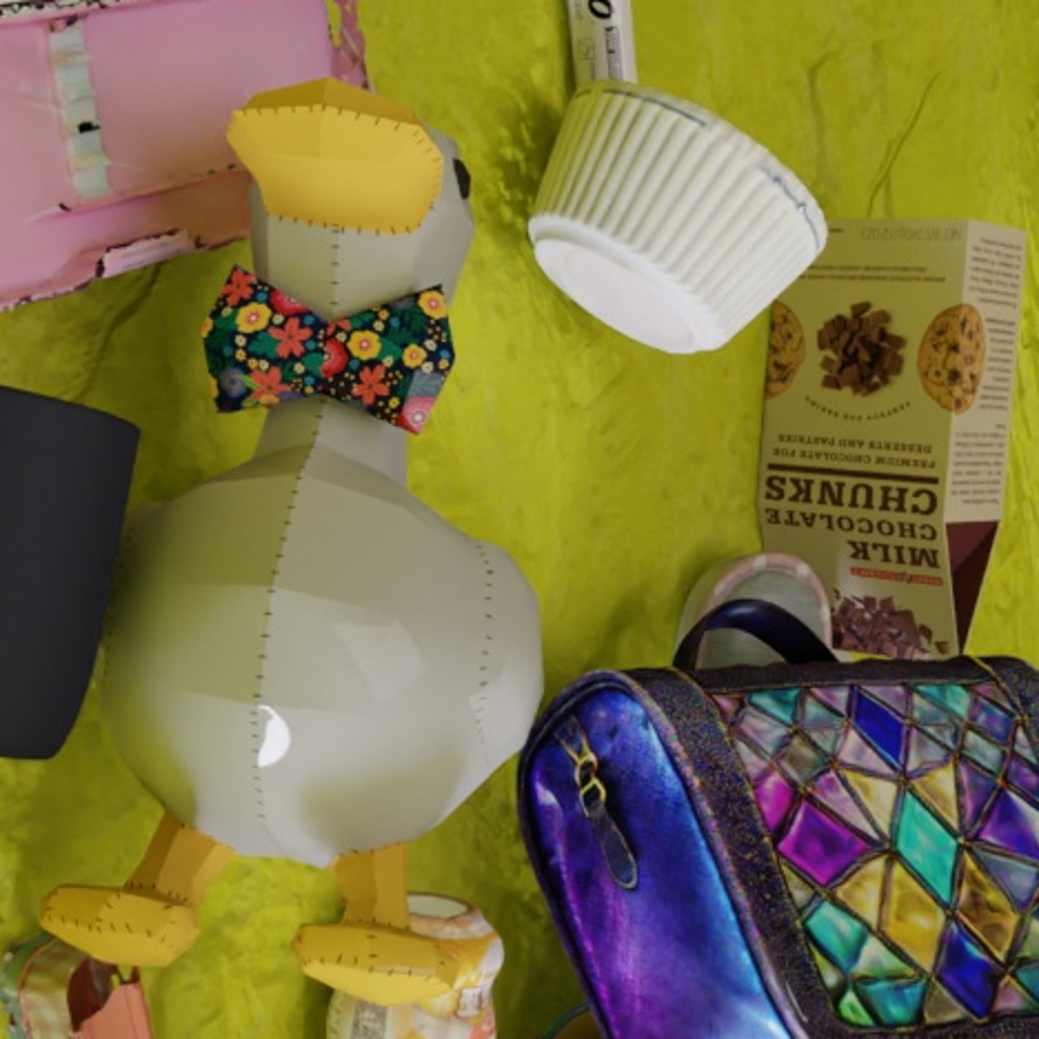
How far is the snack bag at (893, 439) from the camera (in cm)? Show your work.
Edges: (907, 219), (871, 656)
True size ≈ 21.0 cm
Apparent size = √((907 - 871)² + (656 - 219)²) = 438 px
Focal length ≈ 2040 px
Depth = focal length · true size / apparent size = 2040 · 21.0 / 438 = 97.8 cm
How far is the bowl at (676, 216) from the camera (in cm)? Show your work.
Edges: (569, 103), (808, 269)
True size ≈ 11.4 cm
Apparent size = √((808 - 569)² + (269 - 103)²) = 291 px
Depth = focal length · true size / apparent size = 2040 · 11.4 / 291 = 79.9 cm
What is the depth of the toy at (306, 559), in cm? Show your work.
Edges: (354, 85), (160, 969)
True size ≈ 27.8 cm
Apparent size = √((354 - 160)² + (969 - 85)²) = 905 px
Depth = focal length · true size / apparent size = 2040 · 27.8 / 905 = 62.7 cm
